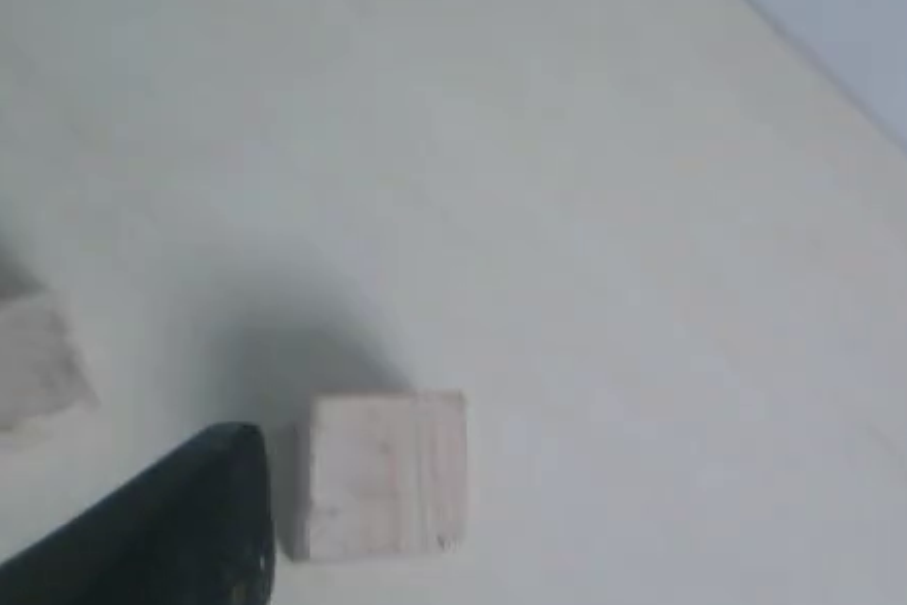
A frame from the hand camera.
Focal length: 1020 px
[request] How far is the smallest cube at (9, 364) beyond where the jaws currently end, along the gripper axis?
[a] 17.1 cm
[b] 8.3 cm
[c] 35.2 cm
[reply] a
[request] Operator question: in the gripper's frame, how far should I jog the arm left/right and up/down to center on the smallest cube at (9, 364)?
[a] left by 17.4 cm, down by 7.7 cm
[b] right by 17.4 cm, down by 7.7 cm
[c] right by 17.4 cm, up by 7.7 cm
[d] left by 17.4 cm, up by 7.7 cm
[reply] a
